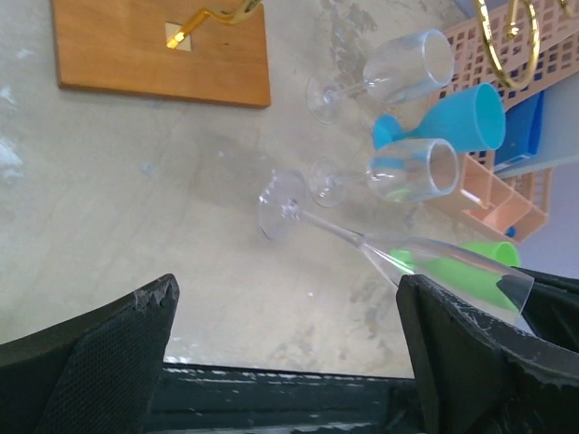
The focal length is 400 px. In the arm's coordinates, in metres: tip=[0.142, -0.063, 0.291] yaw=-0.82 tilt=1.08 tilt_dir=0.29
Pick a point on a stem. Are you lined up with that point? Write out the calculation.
Stem: at (310, 218)
Spot straight below the gripper: (109, 259)
Gap right in the image: about 0.238 m
Gap up in the image: about 0.049 m
Image right, in the arm's axes = (cos(yaw), sin(yaw)) = (cos(-0.82), sin(-0.82)) = (0.682, -0.731)
Image up, in the arm's axes = (-sin(yaw), cos(yaw)) = (0.731, 0.682)
Move = gap right * image right + gap up * image up = 0.238 * (0.682, -0.731) + 0.049 * (0.731, 0.682) = (0.198, -0.141) m
New position = tip + move = (0.142, -0.063) + (0.198, -0.141) = (0.340, -0.204) m
Distance to move = sqrt(0.198^2 + (-0.141)^2) = 0.243 m
Lined up (within 0.02 m)? 0.243 >= 0.02, so no
